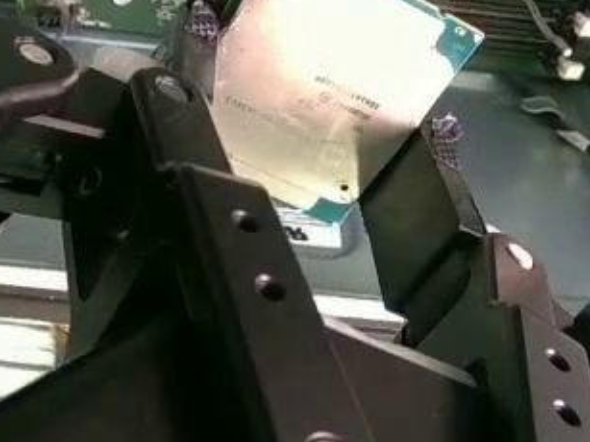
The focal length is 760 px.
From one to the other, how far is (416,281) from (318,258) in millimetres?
96

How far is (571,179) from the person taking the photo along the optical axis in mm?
288

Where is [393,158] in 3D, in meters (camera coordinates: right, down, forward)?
(0.020, -0.013, 0.157)

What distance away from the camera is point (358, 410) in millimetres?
73

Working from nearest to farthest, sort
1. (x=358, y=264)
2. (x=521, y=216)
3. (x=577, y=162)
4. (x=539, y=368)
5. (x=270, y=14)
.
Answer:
(x=539, y=368), (x=270, y=14), (x=358, y=264), (x=521, y=216), (x=577, y=162)

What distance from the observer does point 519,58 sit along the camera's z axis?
1.066 feet

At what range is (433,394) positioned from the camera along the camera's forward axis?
9.3cm

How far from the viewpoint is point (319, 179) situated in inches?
6.26

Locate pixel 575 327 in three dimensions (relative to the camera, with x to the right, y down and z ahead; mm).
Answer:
(43, 16, 122)

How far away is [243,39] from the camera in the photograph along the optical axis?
13.8 cm

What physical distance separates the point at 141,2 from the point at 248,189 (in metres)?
0.233

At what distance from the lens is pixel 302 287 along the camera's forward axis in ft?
0.280

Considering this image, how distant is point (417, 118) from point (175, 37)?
5.0 centimetres

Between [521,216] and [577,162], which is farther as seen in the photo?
[577,162]

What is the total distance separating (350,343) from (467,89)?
10.07 inches

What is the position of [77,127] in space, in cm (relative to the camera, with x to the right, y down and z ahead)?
(-3.0, -1.3, 10.4)

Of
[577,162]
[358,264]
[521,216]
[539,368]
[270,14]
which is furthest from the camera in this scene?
[577,162]

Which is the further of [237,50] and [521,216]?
[521,216]

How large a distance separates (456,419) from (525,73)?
0.876 ft

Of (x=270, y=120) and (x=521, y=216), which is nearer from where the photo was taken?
(x=270, y=120)

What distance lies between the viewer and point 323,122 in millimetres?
150

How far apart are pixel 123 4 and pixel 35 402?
0.263 m

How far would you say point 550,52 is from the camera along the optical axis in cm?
31.7
